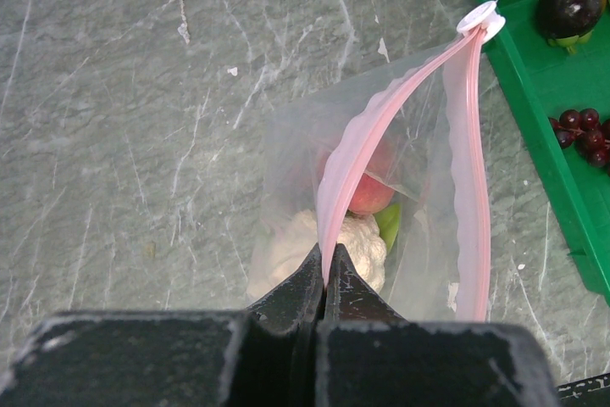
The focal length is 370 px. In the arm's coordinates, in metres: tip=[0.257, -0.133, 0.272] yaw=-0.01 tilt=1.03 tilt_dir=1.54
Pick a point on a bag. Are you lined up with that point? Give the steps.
Bag: pixel (376, 186)
Spot straight below the gripper: (334, 254)
Gap right in the image ≈ 0.037 m
Gap up in the image ≈ 0.059 m
Image right, in the arm's axes = (cos(yaw), sin(yaw)) = (cos(-0.01), sin(-0.01)) = (1.000, -0.010)
Image up, in the arm's axes = (-sin(yaw), cos(yaw)) = (0.010, 1.000)
Move = gap right × image right + gap up × image up = 0.037 × (1.000, -0.010) + 0.059 × (0.010, 1.000) = (0.038, 0.059) m
Target = tip + move = (0.257, -0.133) + (0.038, 0.059) = (0.295, -0.074) m
Distance to move = √(0.038² + 0.059²) = 0.070 m
Lined up (within 0.02 m)? 0.070 ≥ 0.02, so no
